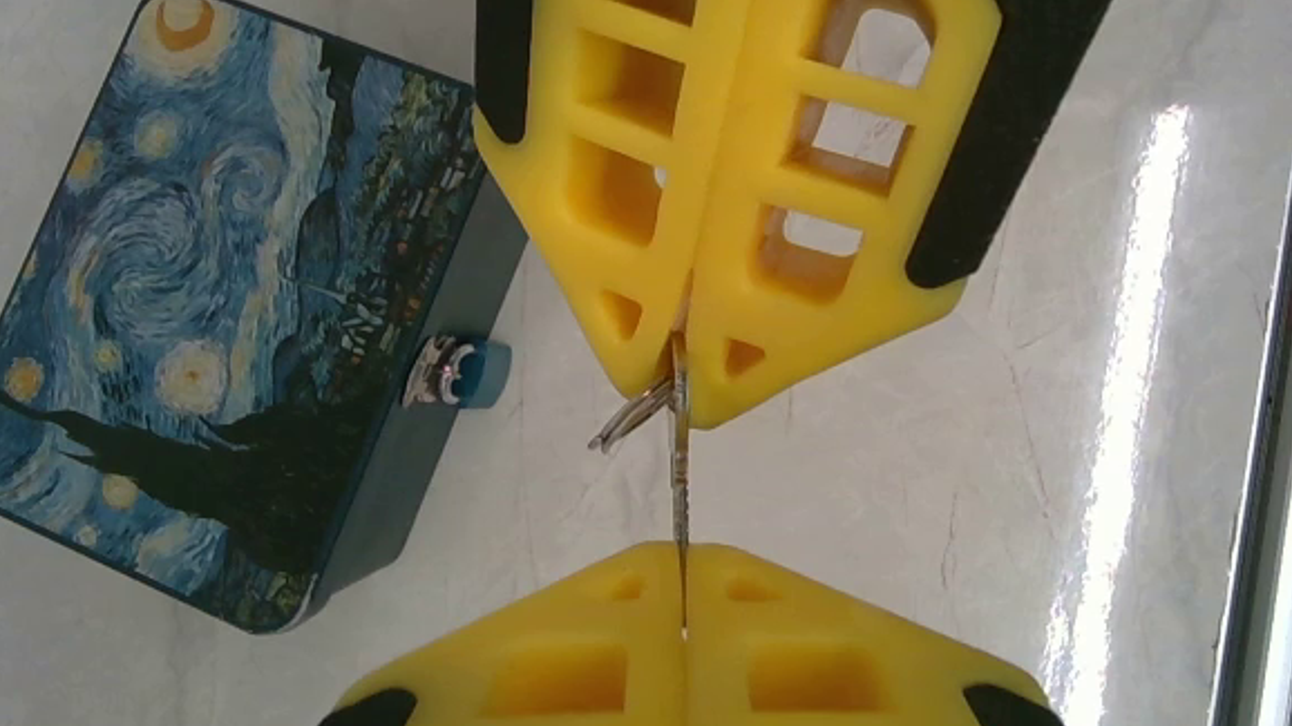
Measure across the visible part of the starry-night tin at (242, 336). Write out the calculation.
Physical span ≈ 17.2 cm
Edge pixels: (135, 576), (371, 51)
Span in the image = √((371 − 135)² + (576 − 51)²) = 576 px
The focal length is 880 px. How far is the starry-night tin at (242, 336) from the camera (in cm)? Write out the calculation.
Distance from the camera = focal length × physical span / span in the image = 880 × 17.2 / 576 = 26.3 cm
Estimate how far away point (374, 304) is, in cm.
25.9
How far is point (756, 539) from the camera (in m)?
0.312
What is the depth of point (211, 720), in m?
0.326
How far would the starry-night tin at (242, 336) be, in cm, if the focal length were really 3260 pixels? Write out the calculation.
Distance from the camera = focal length × physical span / span in the image = 3260 × 17.2 / 576 = 97.3 cm
